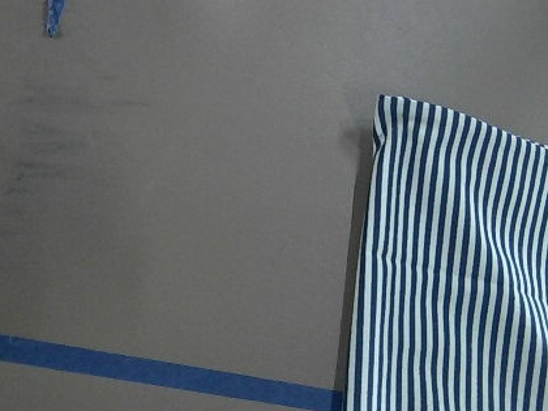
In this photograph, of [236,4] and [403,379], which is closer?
[403,379]

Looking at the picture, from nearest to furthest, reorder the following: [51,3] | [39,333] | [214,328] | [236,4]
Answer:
[39,333] → [214,328] → [51,3] → [236,4]

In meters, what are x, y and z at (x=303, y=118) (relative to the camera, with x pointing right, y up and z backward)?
(0.016, 0.047, -0.321)

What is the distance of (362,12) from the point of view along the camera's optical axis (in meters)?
0.35

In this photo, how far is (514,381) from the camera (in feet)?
1.01

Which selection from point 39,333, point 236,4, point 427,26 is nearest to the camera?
point 39,333

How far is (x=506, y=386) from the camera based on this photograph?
0.31m

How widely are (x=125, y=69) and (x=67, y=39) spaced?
0.03 m

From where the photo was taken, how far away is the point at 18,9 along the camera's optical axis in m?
0.29

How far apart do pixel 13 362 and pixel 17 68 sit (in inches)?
5.27

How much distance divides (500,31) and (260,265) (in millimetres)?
223

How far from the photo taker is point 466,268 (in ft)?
1.03

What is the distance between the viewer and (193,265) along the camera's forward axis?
0.922 feet

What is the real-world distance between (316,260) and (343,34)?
13.4 cm

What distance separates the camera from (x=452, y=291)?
0.31 metres

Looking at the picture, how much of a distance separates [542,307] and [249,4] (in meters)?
0.23

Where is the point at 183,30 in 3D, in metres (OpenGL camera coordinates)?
(-0.048, 0.092, -0.314)

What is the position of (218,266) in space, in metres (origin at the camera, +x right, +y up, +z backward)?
(-0.026, -0.028, -0.284)

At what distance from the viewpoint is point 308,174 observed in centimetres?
31.2

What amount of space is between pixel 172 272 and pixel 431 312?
13.0cm

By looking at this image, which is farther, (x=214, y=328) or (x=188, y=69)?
(x=188, y=69)

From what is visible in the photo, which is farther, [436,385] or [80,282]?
[436,385]

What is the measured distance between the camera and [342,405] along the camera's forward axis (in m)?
0.28
